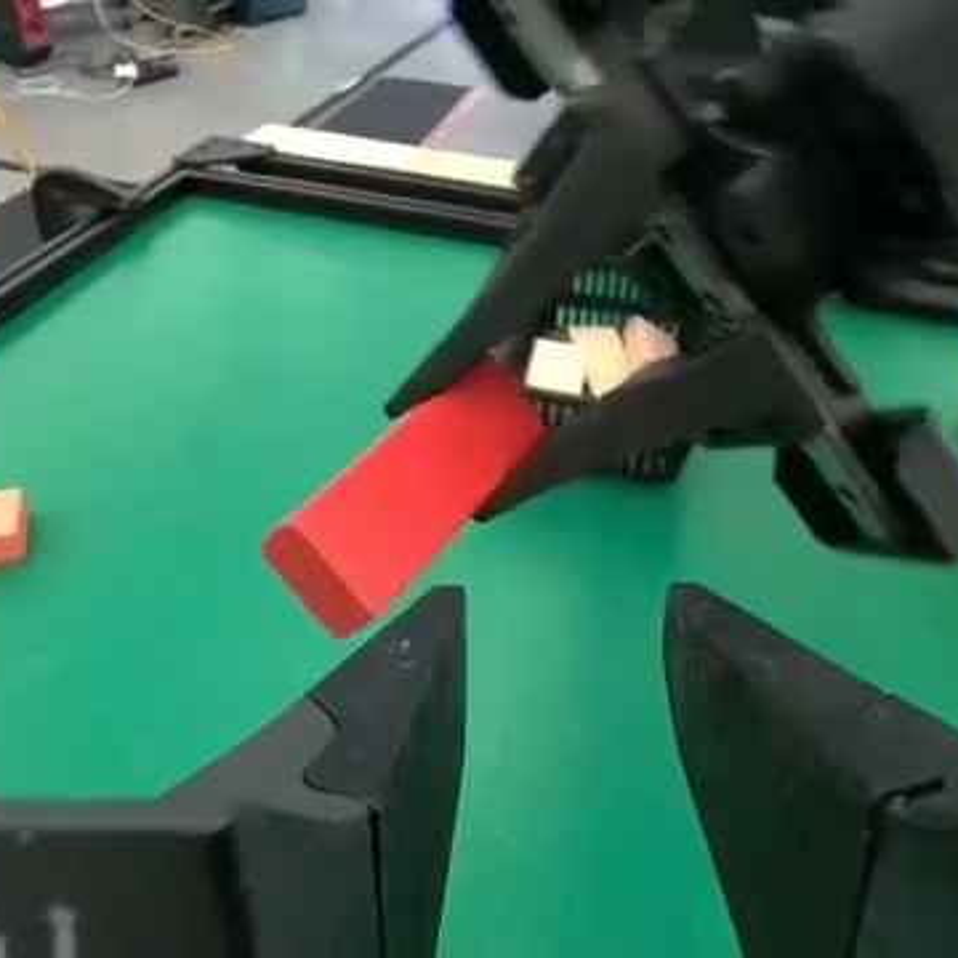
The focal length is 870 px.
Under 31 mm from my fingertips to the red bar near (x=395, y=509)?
no
